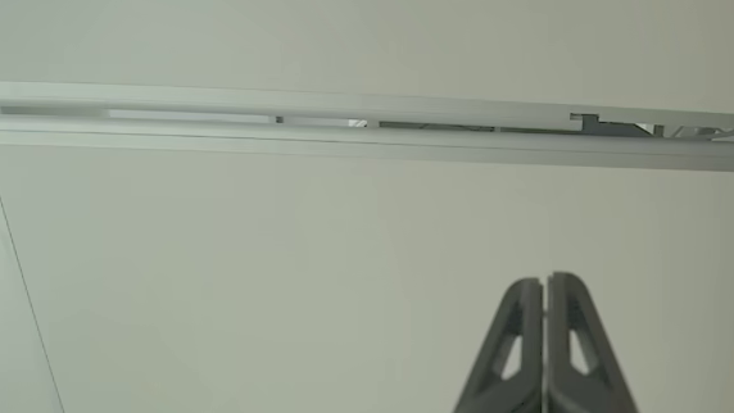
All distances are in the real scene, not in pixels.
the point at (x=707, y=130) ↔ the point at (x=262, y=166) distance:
54.8 cm
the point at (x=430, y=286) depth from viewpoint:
83.6 cm
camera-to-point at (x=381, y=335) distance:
87.1 cm
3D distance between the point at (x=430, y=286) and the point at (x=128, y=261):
39.3 cm
